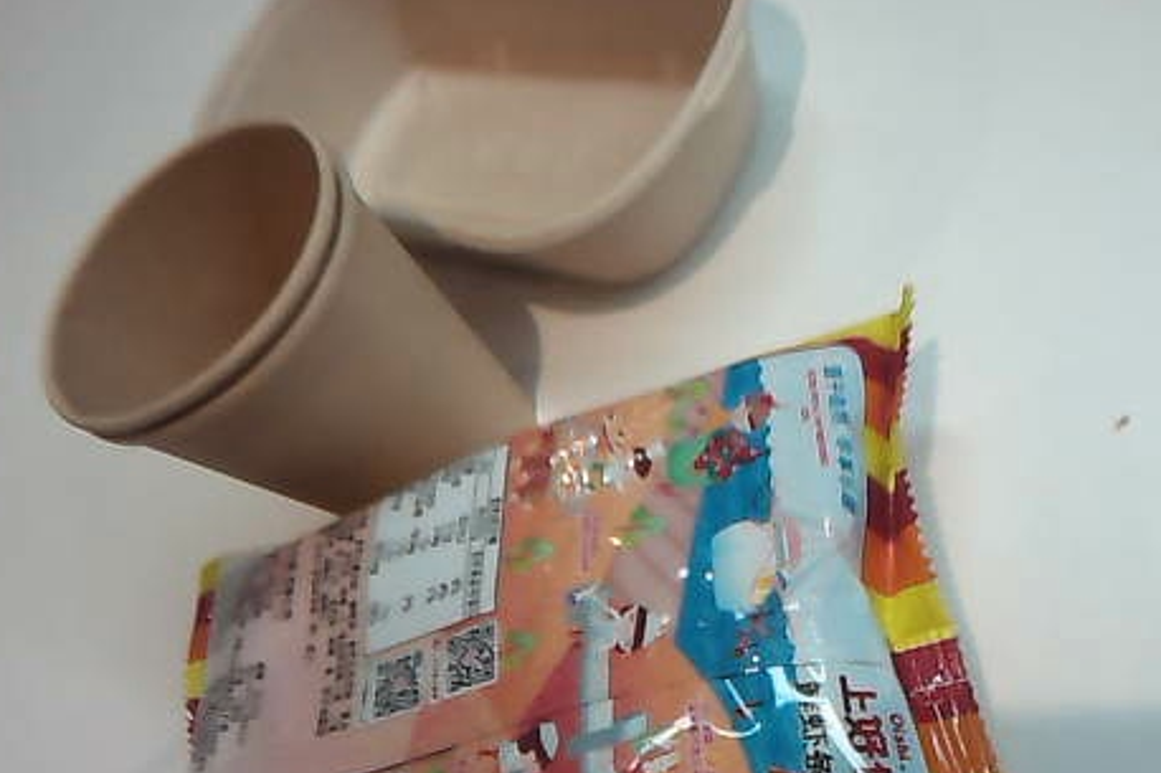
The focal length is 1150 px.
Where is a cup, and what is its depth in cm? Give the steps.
Pixel: (346, 386)
Edges: (155, 447), (402, 248)
Span in the image = sqrt((402 - 155)^2 + (447 - 248)^2) = 317 px
Real span: about 6.5 cm
Distance from the camera = focal length * real span / span in the image = 1150 * 6.5 / 317 = 23.6 cm
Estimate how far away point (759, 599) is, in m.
0.197
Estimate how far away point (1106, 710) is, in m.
0.218
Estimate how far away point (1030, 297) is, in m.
0.264
